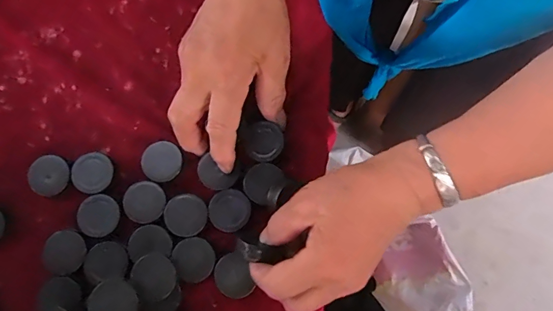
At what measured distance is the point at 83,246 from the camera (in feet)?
1.013

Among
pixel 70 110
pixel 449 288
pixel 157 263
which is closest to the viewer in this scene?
pixel 157 263

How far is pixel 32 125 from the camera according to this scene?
1.123ft

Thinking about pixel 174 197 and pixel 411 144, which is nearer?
pixel 411 144

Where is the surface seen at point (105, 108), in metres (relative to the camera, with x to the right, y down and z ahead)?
(-0.144, -0.040, 0.345)

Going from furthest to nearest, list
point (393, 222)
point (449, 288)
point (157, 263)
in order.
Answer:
point (449, 288), point (157, 263), point (393, 222)

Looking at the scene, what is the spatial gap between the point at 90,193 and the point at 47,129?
0.072 metres

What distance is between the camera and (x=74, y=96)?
0.346 meters

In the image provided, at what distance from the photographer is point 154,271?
0.979ft

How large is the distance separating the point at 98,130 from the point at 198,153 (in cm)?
9.0

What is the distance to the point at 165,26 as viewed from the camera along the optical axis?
364 millimetres

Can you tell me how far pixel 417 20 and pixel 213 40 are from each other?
61.5 centimetres

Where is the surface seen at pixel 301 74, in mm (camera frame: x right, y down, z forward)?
(22, -70, 355)

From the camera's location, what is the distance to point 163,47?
0.361m

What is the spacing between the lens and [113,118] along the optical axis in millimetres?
341

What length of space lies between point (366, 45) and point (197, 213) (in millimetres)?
237

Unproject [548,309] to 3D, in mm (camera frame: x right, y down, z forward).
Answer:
(670, 379, 1008)

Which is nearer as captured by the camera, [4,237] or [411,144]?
[411,144]

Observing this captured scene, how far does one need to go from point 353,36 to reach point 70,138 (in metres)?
0.266

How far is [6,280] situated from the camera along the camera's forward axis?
0.309 metres

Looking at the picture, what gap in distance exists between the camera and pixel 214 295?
1.032 ft

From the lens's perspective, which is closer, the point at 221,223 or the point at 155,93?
the point at 221,223

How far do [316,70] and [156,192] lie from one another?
0.556 ft
